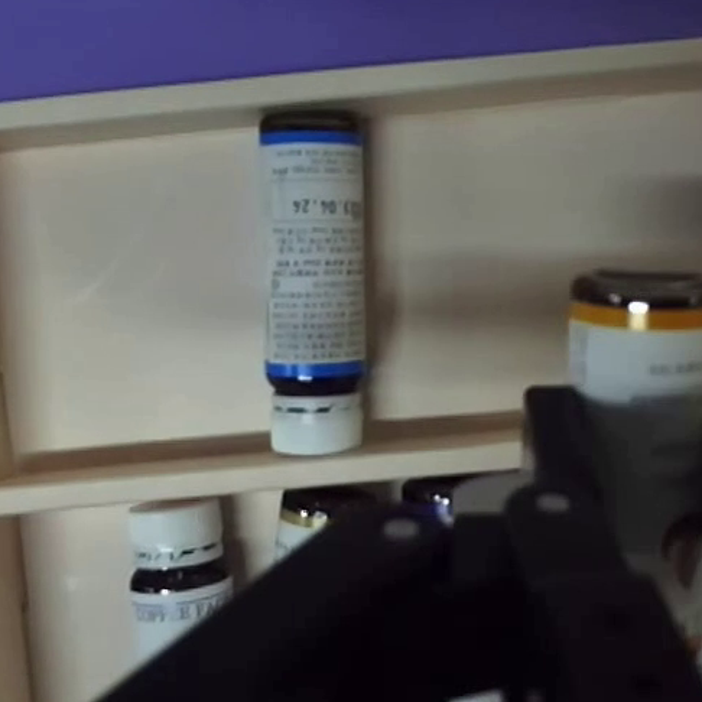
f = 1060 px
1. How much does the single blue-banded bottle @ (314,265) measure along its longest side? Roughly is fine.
Approximately 78 mm
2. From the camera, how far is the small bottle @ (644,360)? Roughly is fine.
Approximately 161 mm
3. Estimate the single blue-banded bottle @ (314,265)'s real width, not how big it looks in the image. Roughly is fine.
Approximately 22 mm
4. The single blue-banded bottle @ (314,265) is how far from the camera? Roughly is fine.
Approximately 239 mm
